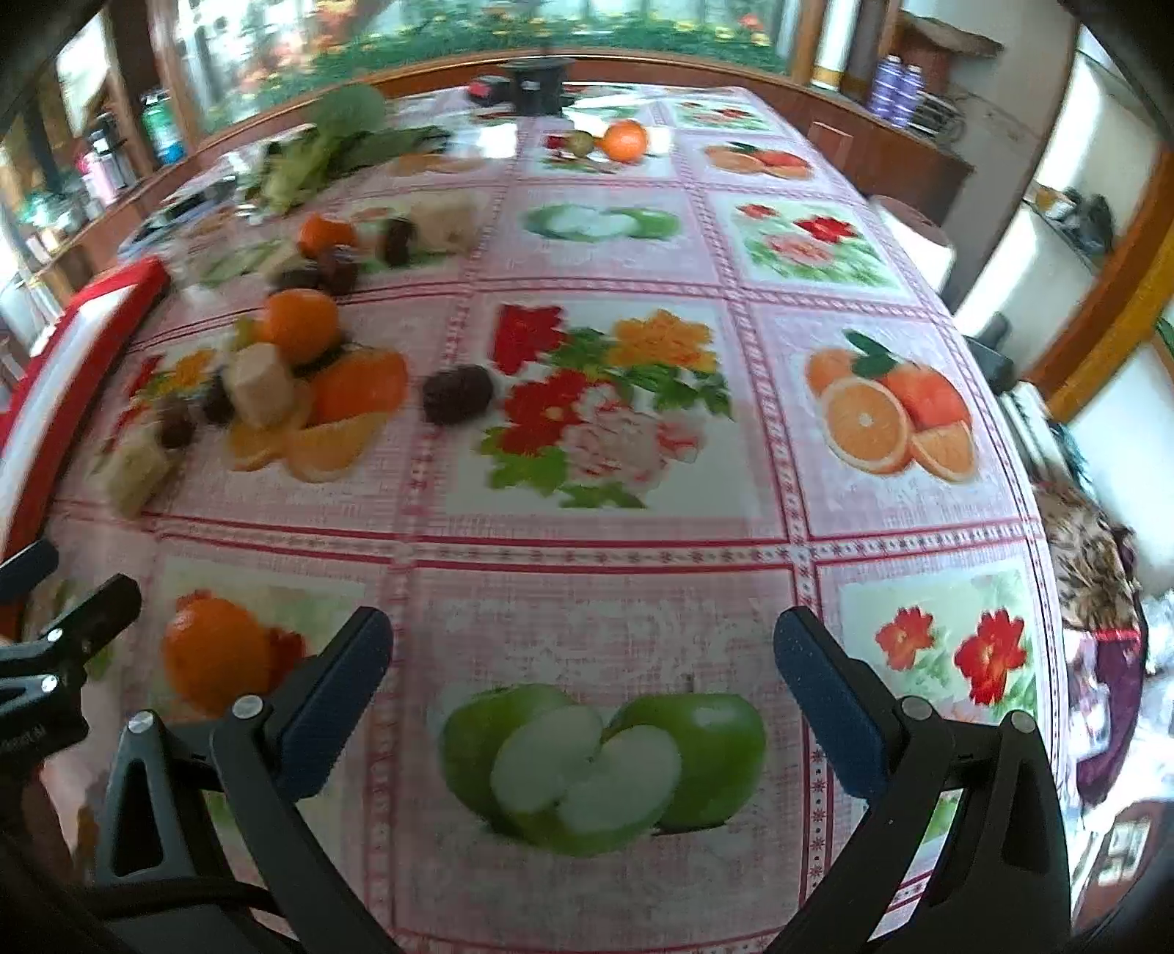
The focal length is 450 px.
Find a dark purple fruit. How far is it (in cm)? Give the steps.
Pixel: (454, 395)
Edges: (423, 405), (493, 385)
Size in the image = sqrt((493 - 423)^2 + (405 - 385)^2) = 73 px
Real size ≈ 2.5 cm
Distance = focal length * real size / size in the image = 450 * 2.5 / 73 = 15.4 cm
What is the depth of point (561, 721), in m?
0.11
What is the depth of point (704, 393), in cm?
15.9
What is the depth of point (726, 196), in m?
0.24
